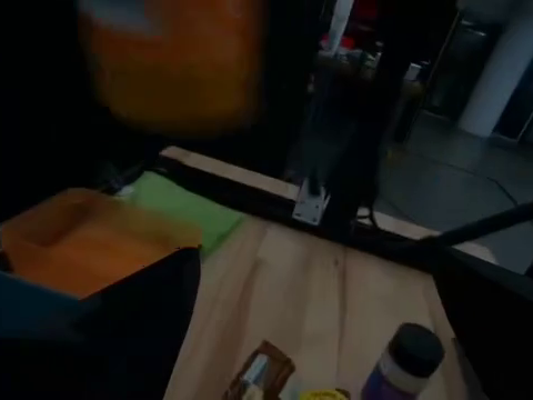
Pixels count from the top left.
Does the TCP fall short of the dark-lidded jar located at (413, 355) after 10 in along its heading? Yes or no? No
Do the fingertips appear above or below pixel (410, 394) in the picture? The fingertips appear above pixel (410, 394) in the picture.
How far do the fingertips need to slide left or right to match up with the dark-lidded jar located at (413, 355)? It's 10 cm to the right.
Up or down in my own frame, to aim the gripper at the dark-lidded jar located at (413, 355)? It's down in the gripper's frame.
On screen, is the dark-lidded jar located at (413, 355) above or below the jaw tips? The dark-lidded jar located at (413, 355) appears below the jaw tips in the photo.
